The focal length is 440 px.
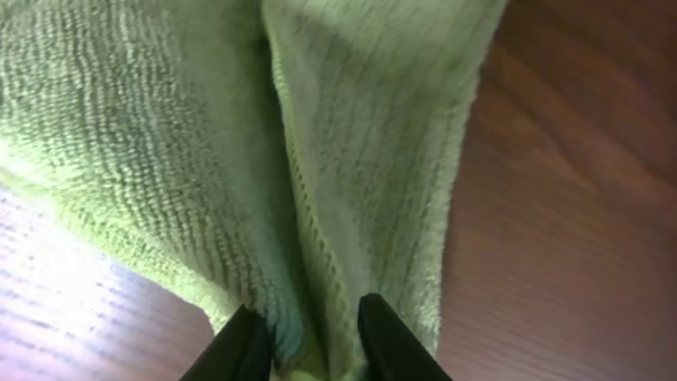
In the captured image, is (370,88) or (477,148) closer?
(370,88)

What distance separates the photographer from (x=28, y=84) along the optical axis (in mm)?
97

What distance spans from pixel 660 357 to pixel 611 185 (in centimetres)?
10.9

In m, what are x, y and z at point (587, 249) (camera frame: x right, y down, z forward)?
(0.118, 0.028, 0.218)

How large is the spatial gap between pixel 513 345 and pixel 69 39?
0.23m

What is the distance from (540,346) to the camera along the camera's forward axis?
0.23 meters

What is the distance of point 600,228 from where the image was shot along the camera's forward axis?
21.5 centimetres

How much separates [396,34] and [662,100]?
5.46 inches

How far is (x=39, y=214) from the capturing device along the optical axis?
16.0 centimetres

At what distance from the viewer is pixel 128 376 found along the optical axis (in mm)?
188

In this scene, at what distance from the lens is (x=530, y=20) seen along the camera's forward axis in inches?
7.01

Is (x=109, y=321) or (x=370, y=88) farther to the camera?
(x=109, y=321)

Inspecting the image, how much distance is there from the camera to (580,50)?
186 millimetres

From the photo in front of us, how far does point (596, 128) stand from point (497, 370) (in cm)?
12.6

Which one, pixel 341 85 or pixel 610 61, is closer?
pixel 341 85

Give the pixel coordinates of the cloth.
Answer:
(218, 105)

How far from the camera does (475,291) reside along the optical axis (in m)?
0.21

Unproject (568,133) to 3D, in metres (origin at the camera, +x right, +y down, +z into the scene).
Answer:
(0.101, -0.025, 0.197)
